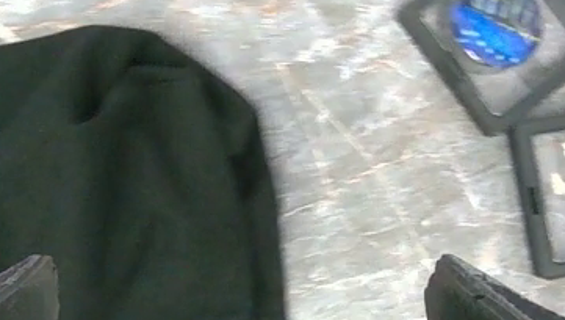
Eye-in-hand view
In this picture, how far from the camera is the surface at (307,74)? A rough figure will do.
The camera is 30 centimetres from the surface at (307,74).
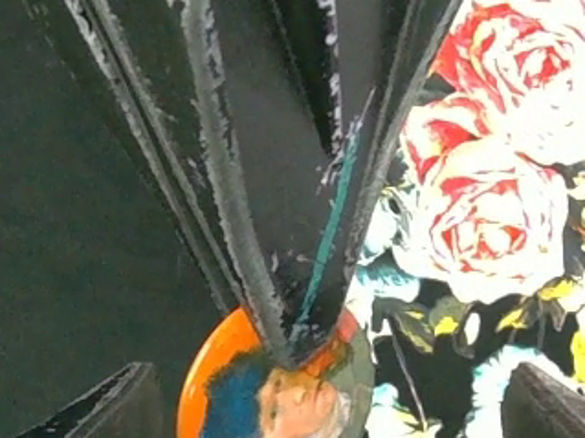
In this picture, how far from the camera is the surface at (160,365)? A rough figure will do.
The camera is 23 centimetres from the surface at (160,365).
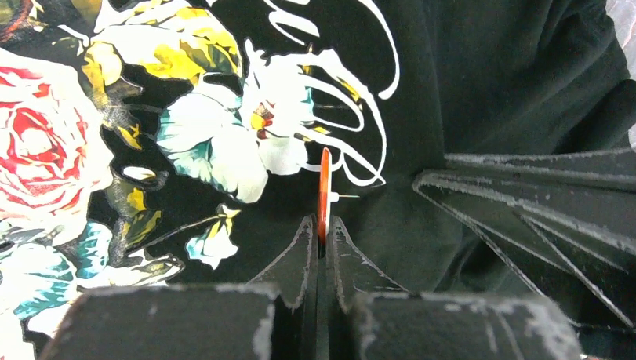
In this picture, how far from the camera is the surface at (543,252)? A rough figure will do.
The camera is 12 centimetres from the surface at (543,252).
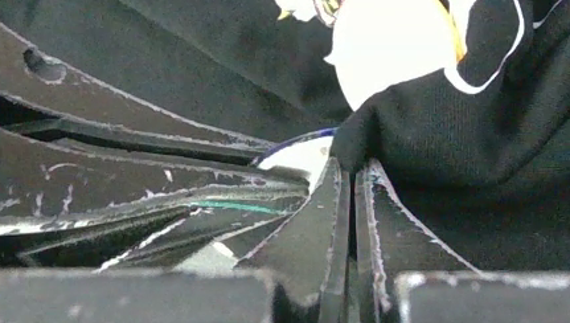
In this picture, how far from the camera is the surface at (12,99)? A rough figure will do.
The camera is 11 centimetres from the surface at (12,99).
